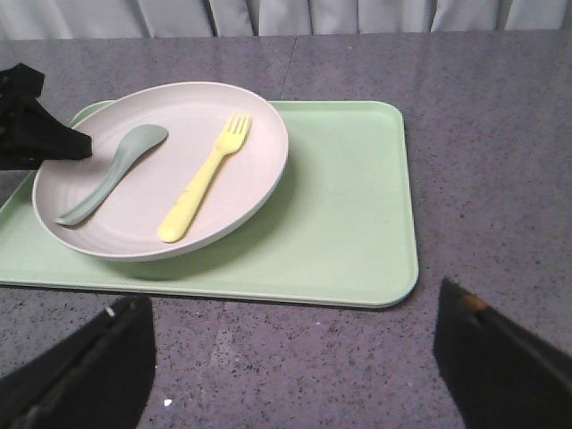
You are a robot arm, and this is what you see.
**Along the viewing direction, how far away is the surface at (x=72, y=71)? Answer in mm.**
About 640 millimetres.

**Depth to the surface at (x=490, y=404), please. Answer in mm.**
About 89 millimetres.

**Depth estimate for the surface at (x=315, y=23), please. Answer in mm.**
About 661 millimetres.

**How much is the distance from the surface at (x=50, y=298) to the surface at (x=506, y=325)? Answer in mm.**
About 356 millimetres.

**How far is the surface at (x=130, y=46) beyond the surface at (x=50, y=298) as seen from the camera? Answer in mm.**
About 331 millimetres.

**How far away from the viewer does the surface at (x=483, y=371) sit? Answer in mm.**
About 91 millimetres.

**Depth estimate for the surface at (x=506, y=325), please. Answer in mm.**
About 91 millimetres.

